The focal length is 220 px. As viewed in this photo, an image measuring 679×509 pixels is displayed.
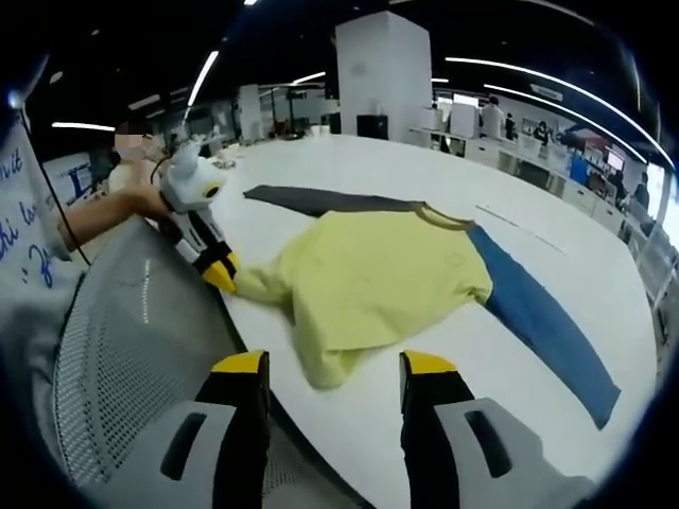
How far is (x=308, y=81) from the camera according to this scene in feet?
15.36

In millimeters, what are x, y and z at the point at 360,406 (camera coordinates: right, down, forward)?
(22, 136, 169)

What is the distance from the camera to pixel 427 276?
291 millimetres

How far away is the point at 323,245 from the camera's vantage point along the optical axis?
13.90 inches

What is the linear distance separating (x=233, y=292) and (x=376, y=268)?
20.2 cm

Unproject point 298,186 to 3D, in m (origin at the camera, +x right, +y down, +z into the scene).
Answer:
(-0.105, -0.198, 0.613)

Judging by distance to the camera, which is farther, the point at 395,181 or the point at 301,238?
the point at 395,181

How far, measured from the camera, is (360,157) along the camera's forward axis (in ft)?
2.85

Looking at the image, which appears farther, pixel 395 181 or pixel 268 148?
pixel 268 148

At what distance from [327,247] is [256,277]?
12.3 centimetres

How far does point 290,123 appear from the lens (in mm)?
5101

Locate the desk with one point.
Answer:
[552, 211]

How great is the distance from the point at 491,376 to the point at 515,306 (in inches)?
4.44

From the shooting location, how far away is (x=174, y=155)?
0.20 metres

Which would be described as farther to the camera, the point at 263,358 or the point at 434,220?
the point at 434,220

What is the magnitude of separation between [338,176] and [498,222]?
0.47 m

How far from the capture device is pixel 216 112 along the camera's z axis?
14.460 ft

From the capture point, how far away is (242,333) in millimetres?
238
